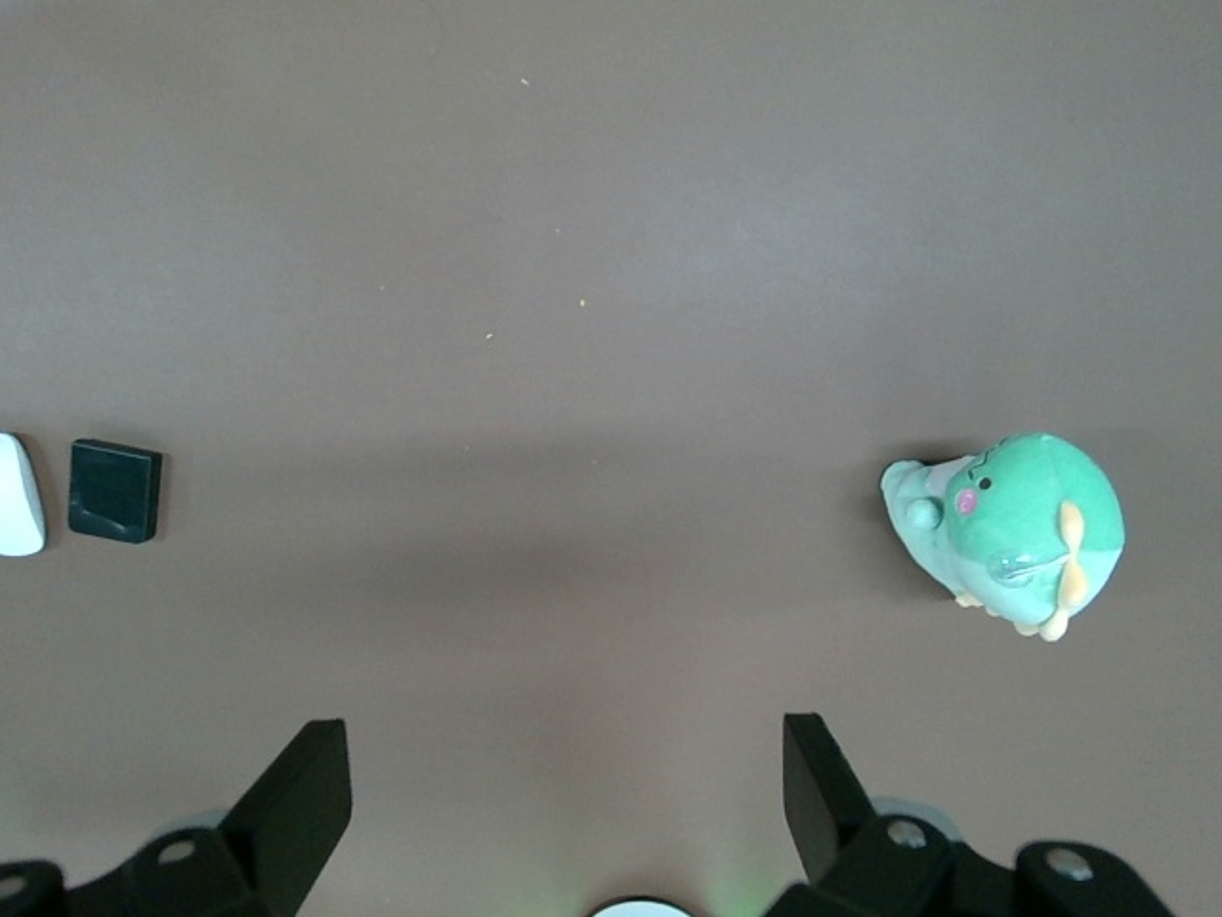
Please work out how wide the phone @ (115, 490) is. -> The phone @ (115, 490): about 80 mm.
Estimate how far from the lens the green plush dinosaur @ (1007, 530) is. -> Depth: 456 mm.
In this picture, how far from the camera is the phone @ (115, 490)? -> The phone @ (115, 490) sits about 651 mm away.
